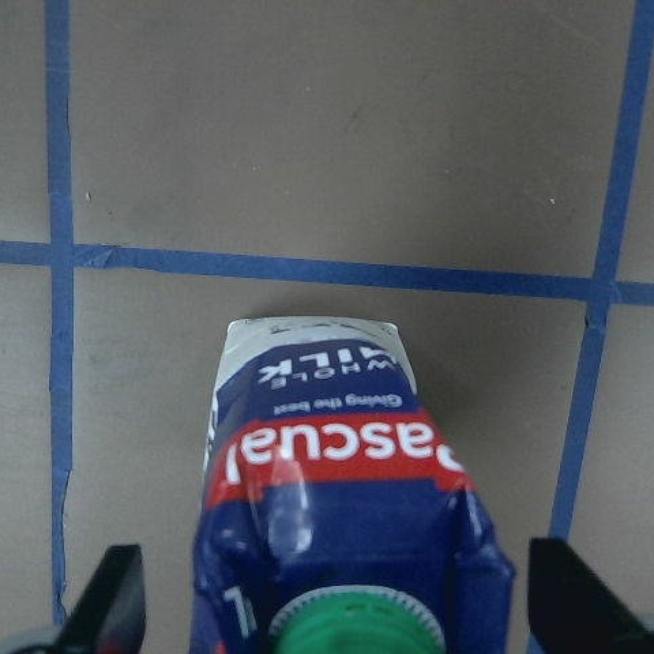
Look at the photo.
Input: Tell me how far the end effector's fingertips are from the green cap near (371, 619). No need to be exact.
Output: around 6 cm
